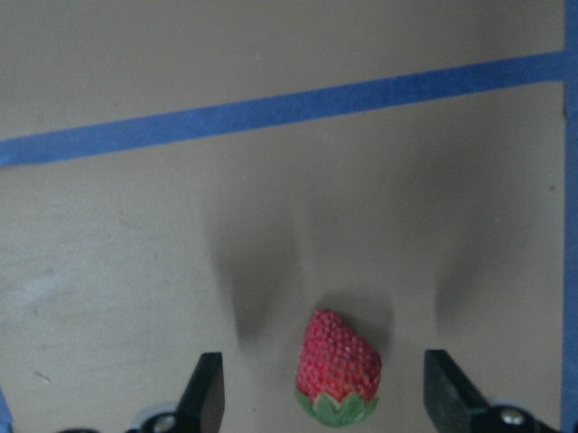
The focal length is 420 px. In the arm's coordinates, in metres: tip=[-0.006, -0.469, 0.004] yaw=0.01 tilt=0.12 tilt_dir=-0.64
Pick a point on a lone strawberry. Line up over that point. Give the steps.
Lone strawberry: pixel (340, 364)
Where the gripper would land: (322, 368)
Gap right in the picture ≈ 0.004 m
Gap up in the picture ≈ 0.009 m
Picture right, in the arm's axes = (cos(yaw), sin(yaw)) = (cos(0.01), sin(0.01)) = (1.000, 0.010)
Picture up, in the arm's axes = (-sin(yaw), cos(yaw)) = (-0.010, 1.000)
Move = gap right · picture right + gap up · picture up = 0.004 · (1.000, 0.010) + 0.009 · (-0.010, 1.000) = (0.004, 0.009) m
Goal = tip + move = (-0.006, -0.469) + (0.004, 0.009) = (-0.002, -0.460) m
Length of the move = √(0.004² + 0.009²) = 0.010 m
Lined up already (within 0.02 m)? 0.010 < 0.02, so yes
